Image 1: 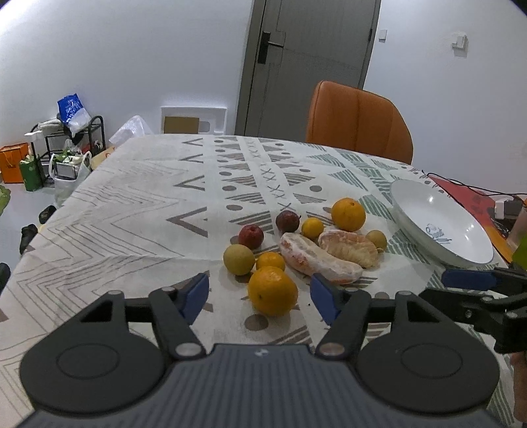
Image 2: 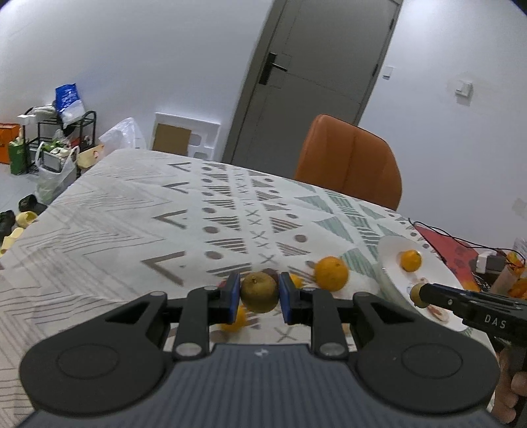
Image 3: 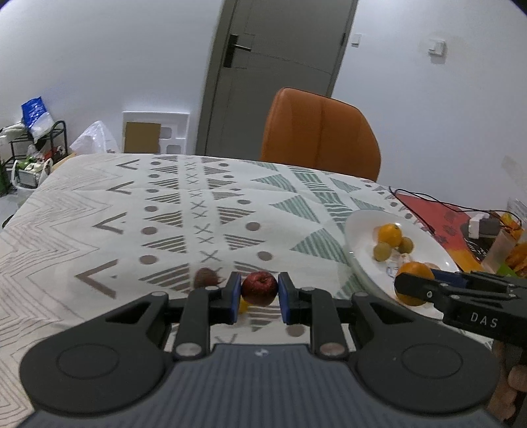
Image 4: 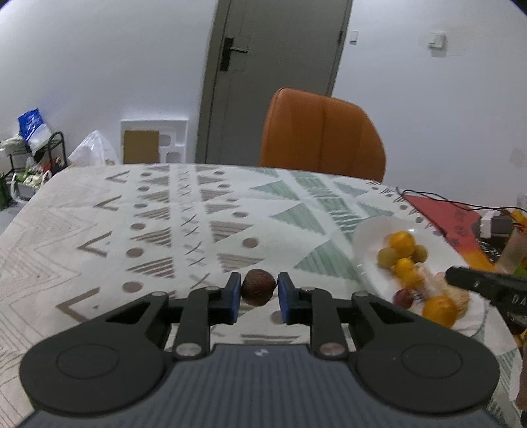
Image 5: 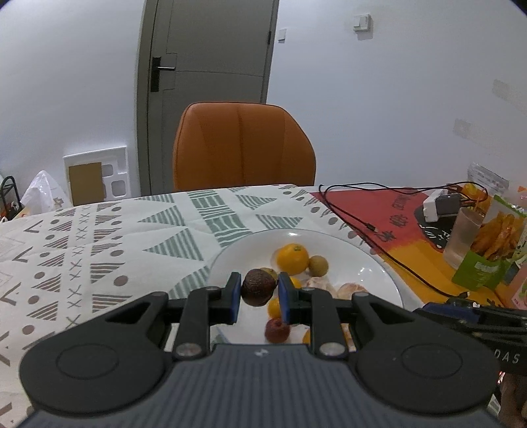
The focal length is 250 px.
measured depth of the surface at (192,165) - 24 inches
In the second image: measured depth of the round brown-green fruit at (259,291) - 5 inches
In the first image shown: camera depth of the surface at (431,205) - 14 inches
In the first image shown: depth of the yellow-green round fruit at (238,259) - 8 inches
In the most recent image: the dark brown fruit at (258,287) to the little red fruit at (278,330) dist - 4 inches
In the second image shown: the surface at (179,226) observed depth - 11 inches
